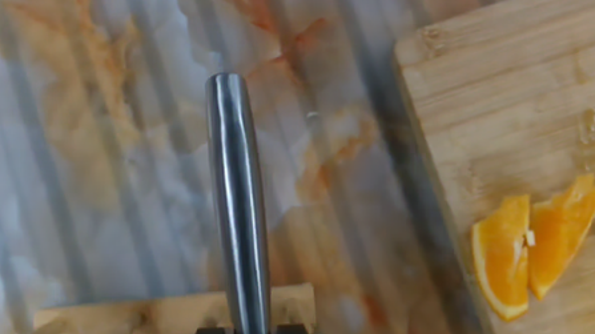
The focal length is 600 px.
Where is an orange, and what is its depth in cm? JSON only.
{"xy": [565, 214], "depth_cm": 31.2}
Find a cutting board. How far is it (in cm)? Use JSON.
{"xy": [541, 75], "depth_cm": 34.1}
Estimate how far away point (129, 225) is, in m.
0.36
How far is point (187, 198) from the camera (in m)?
0.36
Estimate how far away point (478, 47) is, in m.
0.34
